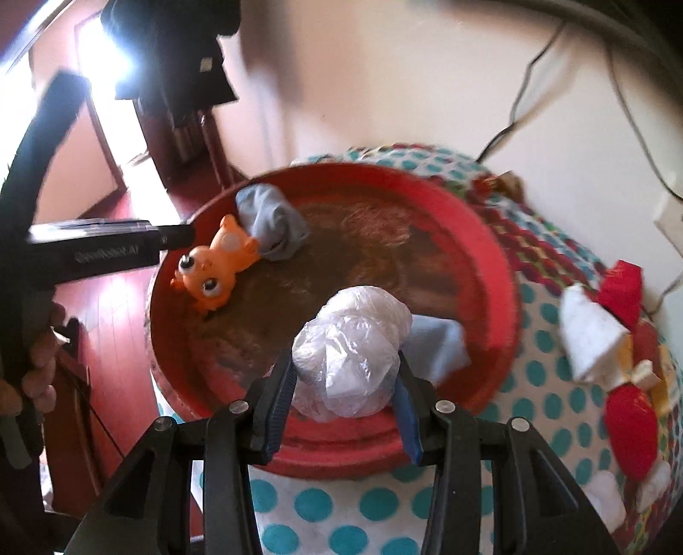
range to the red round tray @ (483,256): 228 millimeters
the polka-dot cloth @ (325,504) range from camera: 124 millimeters
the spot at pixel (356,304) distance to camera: 114 millimeters
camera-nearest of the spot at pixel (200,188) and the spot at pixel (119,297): The spot at pixel (119,297)
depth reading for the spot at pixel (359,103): 477 millimeters
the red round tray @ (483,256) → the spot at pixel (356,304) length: 178 millimeters
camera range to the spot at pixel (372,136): 513 millimeters
